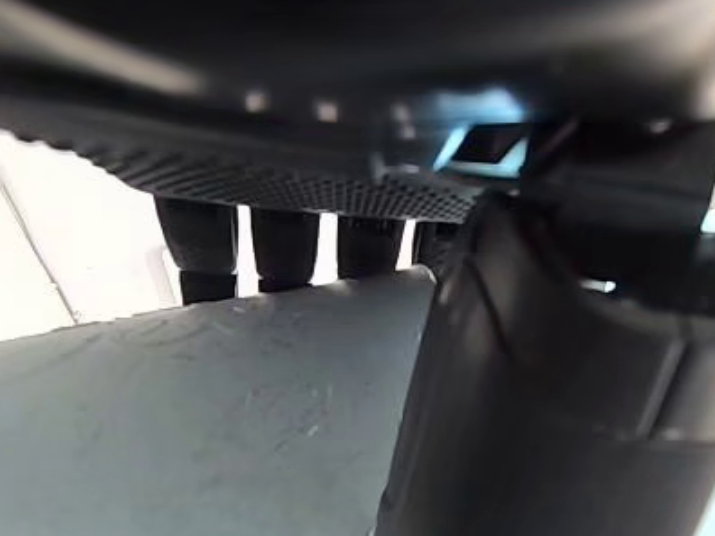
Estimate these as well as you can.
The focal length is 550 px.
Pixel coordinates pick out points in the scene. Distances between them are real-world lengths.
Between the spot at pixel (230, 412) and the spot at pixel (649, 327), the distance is 2.6 inches.
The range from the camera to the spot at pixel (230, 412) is 3.5 inches.
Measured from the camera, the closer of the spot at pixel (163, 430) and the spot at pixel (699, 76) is the spot at pixel (699, 76).
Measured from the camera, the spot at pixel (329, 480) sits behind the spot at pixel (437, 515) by 1.0 inches.
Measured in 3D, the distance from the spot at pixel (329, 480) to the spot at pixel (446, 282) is 1.7 inches.
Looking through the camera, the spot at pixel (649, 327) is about 1.8 inches away.
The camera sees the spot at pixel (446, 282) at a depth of 2.4 inches.
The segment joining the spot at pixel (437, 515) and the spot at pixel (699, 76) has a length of 2.0 inches.
